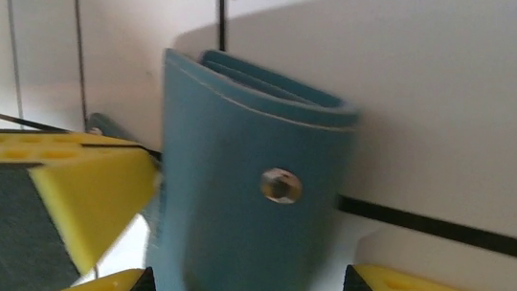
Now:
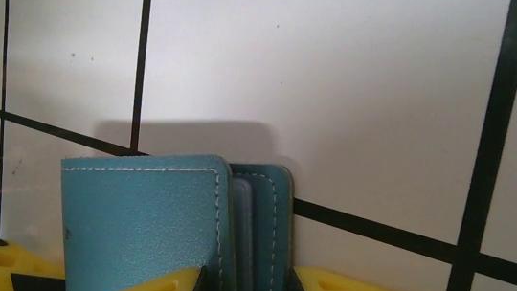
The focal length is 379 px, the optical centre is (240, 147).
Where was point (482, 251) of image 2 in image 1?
out of view
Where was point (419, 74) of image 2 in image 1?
out of view
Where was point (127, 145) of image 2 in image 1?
hidden
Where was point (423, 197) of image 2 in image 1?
out of view
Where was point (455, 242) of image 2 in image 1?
out of view
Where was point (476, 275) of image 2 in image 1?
out of view
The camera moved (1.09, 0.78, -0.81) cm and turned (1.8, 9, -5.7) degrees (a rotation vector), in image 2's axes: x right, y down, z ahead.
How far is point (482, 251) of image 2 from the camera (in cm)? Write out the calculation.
Same point in image 1: out of view, so can't triangulate
Estimated depth ≈ 7.2 cm
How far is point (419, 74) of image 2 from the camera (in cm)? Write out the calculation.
Same point in image 1: out of view, so can't triangulate
Estimated depth ≈ 7.7 cm
